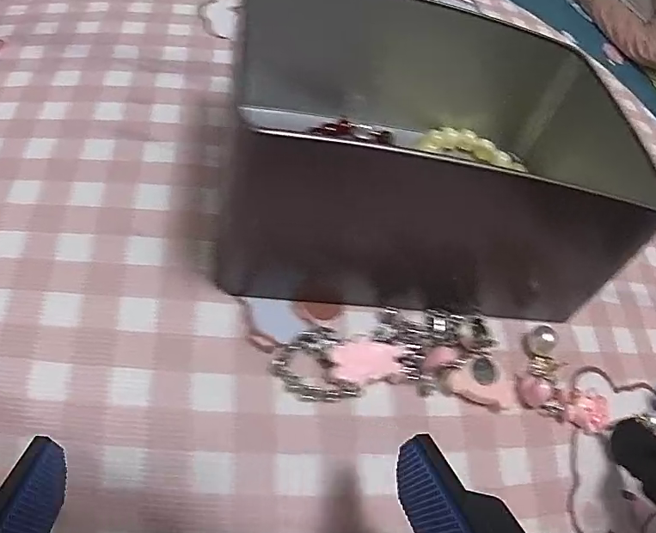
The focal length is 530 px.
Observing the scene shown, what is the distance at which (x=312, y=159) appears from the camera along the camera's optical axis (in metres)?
0.124

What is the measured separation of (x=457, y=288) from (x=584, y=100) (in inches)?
4.14

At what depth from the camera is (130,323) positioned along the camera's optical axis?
15.4 cm

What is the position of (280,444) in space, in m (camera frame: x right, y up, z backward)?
(-0.013, -0.050, -0.145)

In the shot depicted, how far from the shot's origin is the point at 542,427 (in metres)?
0.170

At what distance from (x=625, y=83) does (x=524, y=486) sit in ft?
4.110

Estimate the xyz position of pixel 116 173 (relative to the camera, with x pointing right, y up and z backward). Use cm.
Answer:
(-7.8, 3.6, -18.6)

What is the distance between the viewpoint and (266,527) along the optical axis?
0.130 meters

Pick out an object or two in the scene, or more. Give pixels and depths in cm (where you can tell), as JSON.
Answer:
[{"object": "pale green bead bracelet", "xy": [469, 145]}, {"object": "grey metal tin", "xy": [413, 235], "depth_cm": 15.0}]

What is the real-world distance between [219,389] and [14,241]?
3.48 inches

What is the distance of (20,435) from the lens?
0.124 m

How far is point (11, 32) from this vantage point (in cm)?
22.8

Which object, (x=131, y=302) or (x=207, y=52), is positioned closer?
(x=131, y=302)

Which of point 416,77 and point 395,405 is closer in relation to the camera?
point 395,405

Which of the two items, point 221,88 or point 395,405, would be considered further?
point 221,88

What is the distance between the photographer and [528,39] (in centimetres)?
19.7

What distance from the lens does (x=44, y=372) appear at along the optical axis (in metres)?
0.137

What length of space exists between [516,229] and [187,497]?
11.9 centimetres
